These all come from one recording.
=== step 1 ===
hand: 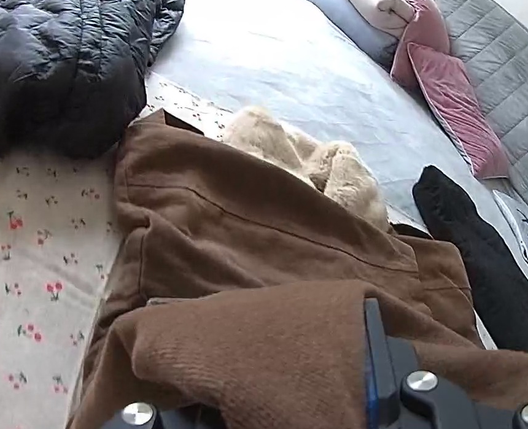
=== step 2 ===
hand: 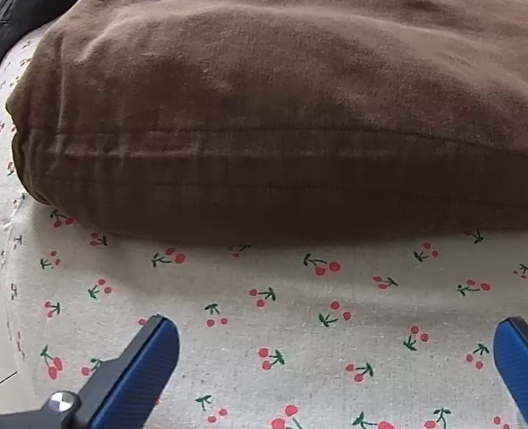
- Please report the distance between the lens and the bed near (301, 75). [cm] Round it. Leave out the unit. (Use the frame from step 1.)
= 92
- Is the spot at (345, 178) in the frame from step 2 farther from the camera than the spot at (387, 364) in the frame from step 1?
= Yes.
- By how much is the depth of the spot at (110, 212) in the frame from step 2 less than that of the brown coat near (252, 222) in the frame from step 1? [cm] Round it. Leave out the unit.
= 18
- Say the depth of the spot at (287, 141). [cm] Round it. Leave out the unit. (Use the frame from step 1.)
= 51
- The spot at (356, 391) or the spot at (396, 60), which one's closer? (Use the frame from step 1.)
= spot at (356, 391)
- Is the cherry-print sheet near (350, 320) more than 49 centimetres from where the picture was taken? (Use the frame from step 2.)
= No.
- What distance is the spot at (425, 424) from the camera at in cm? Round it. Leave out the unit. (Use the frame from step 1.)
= 7
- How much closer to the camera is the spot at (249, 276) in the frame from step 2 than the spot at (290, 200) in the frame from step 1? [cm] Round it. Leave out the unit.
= 22
